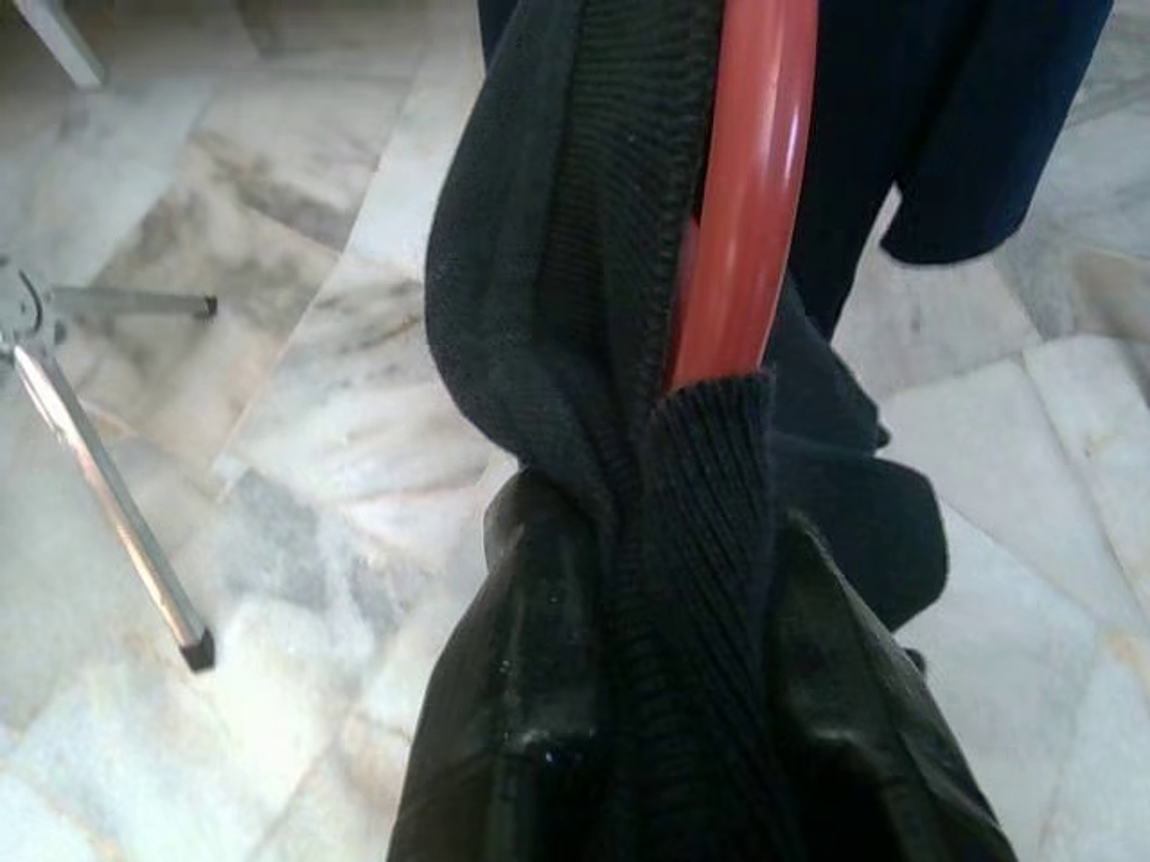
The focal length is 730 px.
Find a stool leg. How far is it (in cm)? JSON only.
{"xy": [54, 395], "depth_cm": 62.6}
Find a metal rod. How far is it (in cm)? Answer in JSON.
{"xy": [81, 300], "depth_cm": 72.1}
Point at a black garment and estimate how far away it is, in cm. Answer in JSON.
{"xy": [944, 97], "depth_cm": 32.7}
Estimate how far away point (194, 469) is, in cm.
85.6
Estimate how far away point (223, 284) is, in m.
0.976
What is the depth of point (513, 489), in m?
0.085
